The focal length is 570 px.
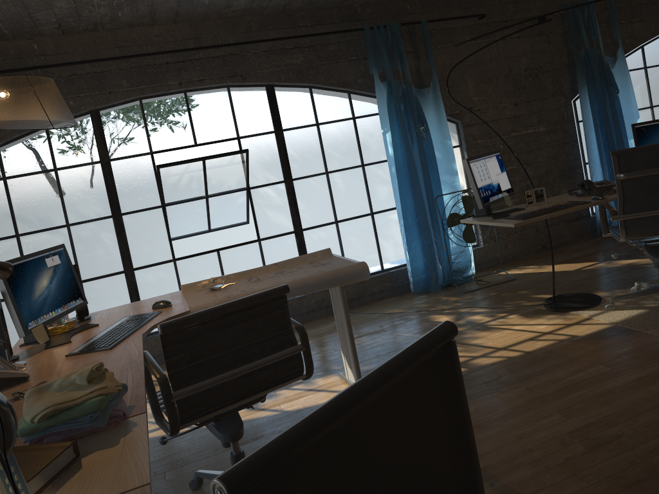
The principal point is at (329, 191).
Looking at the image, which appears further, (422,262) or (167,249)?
(167,249)

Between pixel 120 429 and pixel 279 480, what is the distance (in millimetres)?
966

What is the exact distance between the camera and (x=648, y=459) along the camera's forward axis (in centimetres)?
205

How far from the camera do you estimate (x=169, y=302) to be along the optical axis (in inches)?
106

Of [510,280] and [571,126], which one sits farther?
[571,126]

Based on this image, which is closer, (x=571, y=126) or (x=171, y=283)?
(x=571, y=126)

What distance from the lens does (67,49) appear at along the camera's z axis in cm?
410

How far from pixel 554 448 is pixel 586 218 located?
12.6 feet

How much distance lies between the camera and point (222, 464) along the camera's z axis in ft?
8.55

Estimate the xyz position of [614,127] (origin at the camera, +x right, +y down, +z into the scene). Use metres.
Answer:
(2.75, -0.62, 5.47)

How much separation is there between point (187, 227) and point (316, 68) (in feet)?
45.4

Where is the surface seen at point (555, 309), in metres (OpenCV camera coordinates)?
(1.49, 0.78, 3.75)

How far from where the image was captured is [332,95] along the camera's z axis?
72.7 ft

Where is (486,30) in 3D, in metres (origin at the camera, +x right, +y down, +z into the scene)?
(1.45, -1.49, 5.25)

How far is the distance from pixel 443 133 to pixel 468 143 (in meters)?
0.40

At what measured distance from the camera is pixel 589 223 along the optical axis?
5.63 meters

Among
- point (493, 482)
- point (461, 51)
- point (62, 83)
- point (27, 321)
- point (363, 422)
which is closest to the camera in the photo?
point (363, 422)

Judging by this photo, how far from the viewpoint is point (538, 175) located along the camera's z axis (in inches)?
214

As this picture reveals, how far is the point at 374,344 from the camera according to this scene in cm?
381

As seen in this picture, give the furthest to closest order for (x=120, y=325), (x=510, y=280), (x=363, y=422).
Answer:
1. (x=510, y=280)
2. (x=120, y=325)
3. (x=363, y=422)

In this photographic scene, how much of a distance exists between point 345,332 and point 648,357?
1.53m

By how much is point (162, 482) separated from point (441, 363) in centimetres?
222

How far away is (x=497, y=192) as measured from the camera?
3.52m
